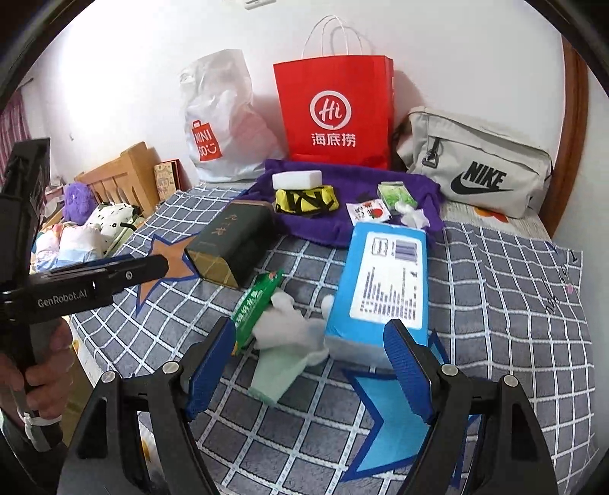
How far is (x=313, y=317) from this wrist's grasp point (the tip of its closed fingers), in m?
0.131

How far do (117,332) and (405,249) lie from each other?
16.11 inches

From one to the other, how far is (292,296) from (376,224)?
0.436 feet

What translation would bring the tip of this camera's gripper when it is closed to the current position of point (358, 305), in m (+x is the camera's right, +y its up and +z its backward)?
(0.041, -0.004, -0.068)

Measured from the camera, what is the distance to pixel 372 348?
0.581 ft

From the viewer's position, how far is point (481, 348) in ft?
0.609

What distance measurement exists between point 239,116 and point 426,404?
1.730 feet

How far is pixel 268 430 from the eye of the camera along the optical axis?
171mm

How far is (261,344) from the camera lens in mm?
212

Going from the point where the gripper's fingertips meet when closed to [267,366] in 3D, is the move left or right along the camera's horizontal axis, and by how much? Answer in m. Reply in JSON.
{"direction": "left", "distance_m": 0.039}

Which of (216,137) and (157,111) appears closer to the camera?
(216,137)

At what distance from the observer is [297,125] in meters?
0.446

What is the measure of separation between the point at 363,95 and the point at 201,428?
0.548 metres

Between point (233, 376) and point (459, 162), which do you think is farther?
point (459, 162)

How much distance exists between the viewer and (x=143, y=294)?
30.2cm

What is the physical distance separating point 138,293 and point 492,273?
1.798 ft

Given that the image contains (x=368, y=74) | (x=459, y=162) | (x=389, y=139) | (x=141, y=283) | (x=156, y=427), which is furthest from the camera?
(x=389, y=139)

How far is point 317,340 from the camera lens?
0.679ft

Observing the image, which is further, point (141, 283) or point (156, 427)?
point (141, 283)

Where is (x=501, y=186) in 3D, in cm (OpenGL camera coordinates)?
(37.4, 14.1, -32.4)

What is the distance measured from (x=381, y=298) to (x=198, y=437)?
0.740 feet

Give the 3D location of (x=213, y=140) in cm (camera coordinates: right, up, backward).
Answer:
(-20.9, 26.0, -43.6)

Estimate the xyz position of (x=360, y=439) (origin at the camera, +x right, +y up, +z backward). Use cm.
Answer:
(4.5, -15.8, -15.7)

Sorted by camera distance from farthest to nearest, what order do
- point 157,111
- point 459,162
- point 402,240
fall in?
point 157,111 → point 459,162 → point 402,240

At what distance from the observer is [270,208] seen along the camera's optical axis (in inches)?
13.01

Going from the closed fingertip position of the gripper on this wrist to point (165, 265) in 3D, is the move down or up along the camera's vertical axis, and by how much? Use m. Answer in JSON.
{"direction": "up", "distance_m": 0.031}

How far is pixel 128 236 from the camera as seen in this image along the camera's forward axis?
915 mm
